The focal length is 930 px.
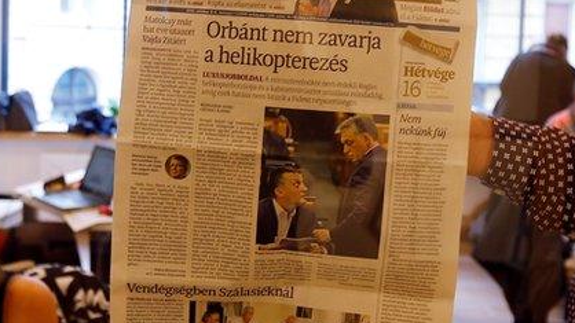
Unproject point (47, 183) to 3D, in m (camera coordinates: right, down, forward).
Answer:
(-1.13, 0.10, 4.26)

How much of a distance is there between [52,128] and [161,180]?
617cm

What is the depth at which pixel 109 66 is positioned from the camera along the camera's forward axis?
692 centimetres

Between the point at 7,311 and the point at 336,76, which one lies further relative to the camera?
the point at 7,311

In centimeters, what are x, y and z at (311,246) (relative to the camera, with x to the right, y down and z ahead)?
(2, 8, 89)

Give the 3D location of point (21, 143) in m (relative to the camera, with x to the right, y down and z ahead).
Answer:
(-1.92, -0.13, 6.54)

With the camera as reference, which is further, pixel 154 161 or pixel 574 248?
pixel 574 248

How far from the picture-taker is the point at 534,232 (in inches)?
150

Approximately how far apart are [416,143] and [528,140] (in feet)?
0.33

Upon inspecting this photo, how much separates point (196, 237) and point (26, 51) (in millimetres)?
6920

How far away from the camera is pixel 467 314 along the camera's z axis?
16.9ft

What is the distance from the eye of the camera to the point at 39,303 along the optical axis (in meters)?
1.61

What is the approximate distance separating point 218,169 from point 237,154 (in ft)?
0.07

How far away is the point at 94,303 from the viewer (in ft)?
5.65

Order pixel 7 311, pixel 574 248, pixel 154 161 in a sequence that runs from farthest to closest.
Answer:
1. pixel 574 248
2. pixel 7 311
3. pixel 154 161

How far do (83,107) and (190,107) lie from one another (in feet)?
21.1

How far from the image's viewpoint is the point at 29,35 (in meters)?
7.37

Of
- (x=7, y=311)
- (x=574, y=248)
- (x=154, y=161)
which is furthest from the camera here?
(x=574, y=248)

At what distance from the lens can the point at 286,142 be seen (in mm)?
859

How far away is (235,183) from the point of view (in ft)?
2.82

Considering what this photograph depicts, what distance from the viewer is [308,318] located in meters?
0.91

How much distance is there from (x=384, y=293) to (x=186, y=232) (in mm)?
196
